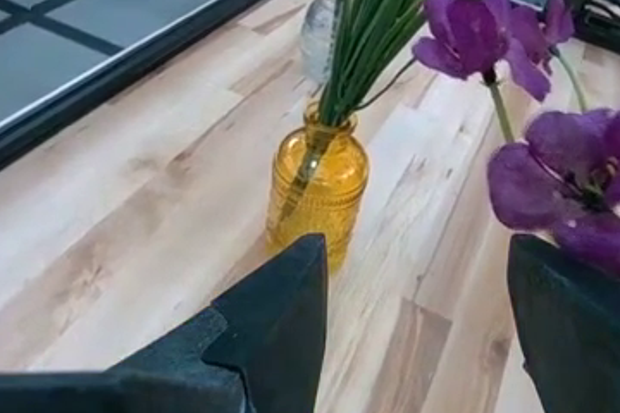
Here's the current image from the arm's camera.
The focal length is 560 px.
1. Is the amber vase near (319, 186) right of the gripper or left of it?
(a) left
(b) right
a
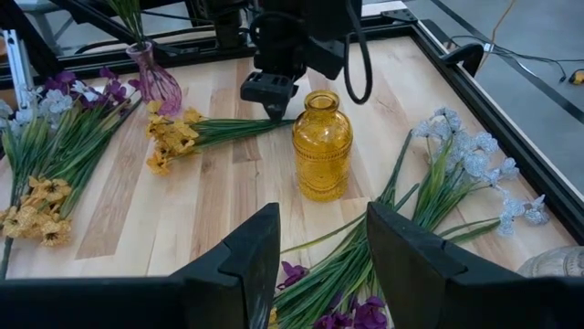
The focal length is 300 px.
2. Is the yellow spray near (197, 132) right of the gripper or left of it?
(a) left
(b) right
a
